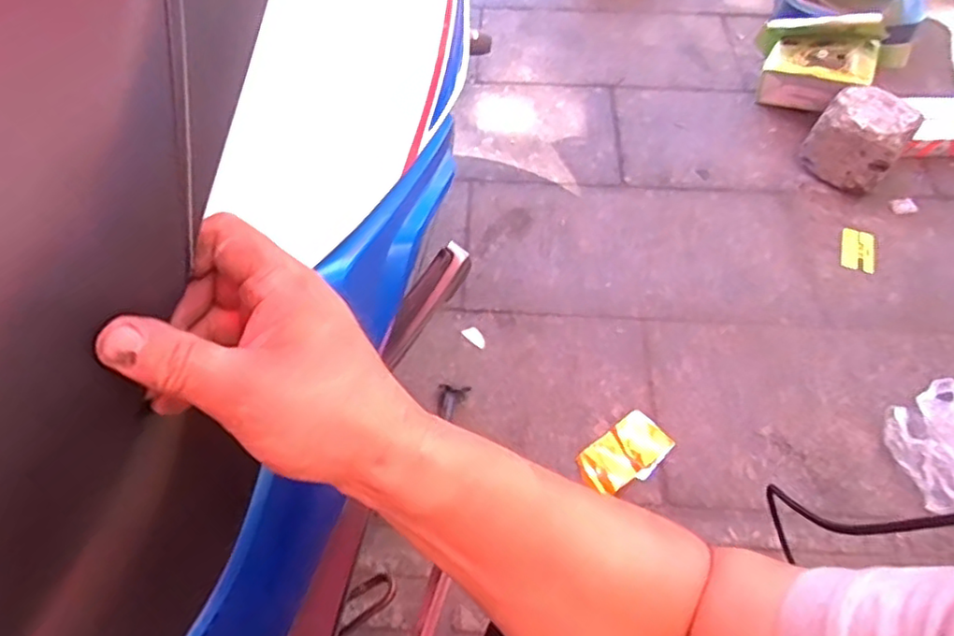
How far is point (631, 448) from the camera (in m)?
0.908
